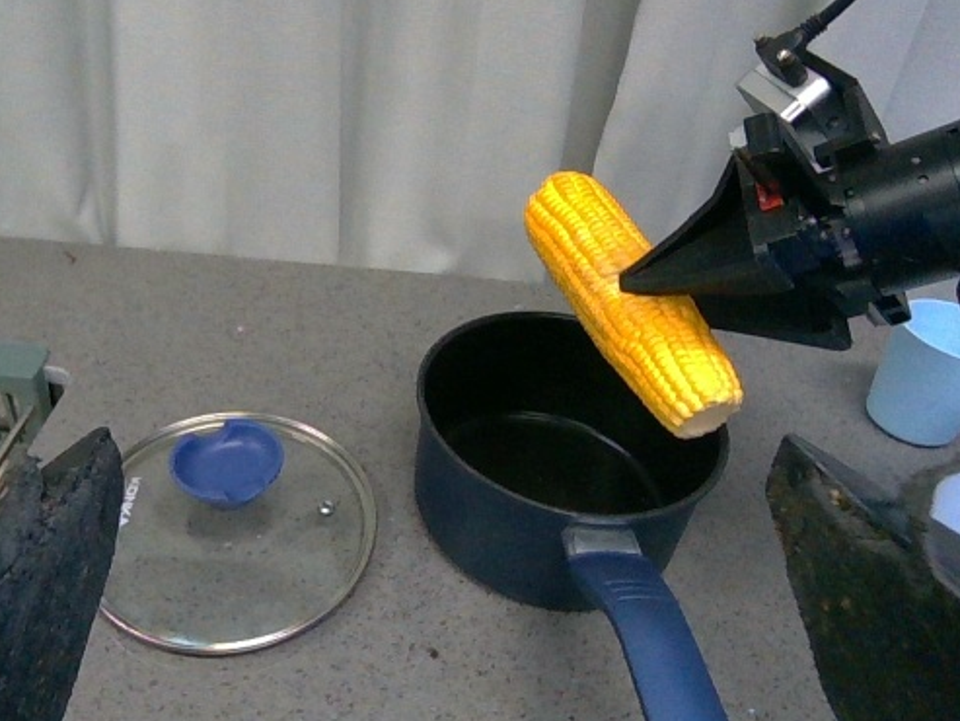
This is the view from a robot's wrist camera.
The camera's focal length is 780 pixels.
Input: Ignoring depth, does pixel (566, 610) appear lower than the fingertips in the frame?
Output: Yes.
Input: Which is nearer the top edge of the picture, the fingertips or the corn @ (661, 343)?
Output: The corn @ (661, 343) is nearer the top of the picture than the fingertips.
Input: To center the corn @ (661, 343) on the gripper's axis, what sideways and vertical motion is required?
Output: Move the gripper 110mm right and 101mm down.
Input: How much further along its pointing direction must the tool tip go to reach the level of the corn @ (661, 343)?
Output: The corn @ (661, 343) is 190mm ahead.
